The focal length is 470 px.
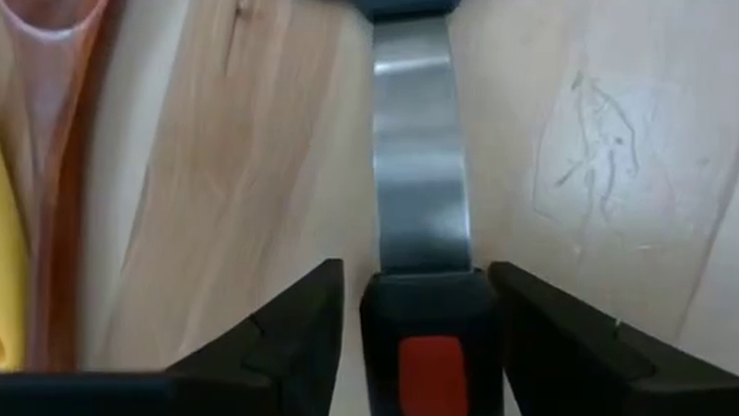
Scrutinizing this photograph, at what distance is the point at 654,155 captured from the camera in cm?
10.1

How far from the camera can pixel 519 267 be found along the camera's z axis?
0.350 feet

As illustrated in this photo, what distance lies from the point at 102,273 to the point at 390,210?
0.258ft

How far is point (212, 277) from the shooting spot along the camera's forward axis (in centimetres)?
11.8

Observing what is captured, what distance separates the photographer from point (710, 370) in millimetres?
60

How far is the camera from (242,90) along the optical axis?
0.112 metres

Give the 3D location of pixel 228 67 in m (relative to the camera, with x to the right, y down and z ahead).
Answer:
(-0.034, -0.034, 0.112)

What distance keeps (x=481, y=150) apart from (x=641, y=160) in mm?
34

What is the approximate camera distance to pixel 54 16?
109mm

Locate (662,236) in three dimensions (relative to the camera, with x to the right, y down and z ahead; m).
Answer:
(0.064, 0.006, 0.102)

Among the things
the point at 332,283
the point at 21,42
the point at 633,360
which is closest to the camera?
the point at 633,360

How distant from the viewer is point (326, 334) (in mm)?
86

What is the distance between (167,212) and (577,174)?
0.098 metres

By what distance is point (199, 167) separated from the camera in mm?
116

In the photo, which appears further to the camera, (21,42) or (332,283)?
(21,42)

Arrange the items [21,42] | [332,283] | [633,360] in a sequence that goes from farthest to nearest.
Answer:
[21,42], [332,283], [633,360]

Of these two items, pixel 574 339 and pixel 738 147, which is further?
pixel 738 147

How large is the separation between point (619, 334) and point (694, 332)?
50 millimetres

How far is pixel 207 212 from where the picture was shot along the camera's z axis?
116 millimetres

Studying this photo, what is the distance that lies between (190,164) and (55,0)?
0.155 feet

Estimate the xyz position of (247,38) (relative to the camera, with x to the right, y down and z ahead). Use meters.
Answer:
(-0.029, -0.040, 0.111)

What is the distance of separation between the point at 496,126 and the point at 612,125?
25 mm
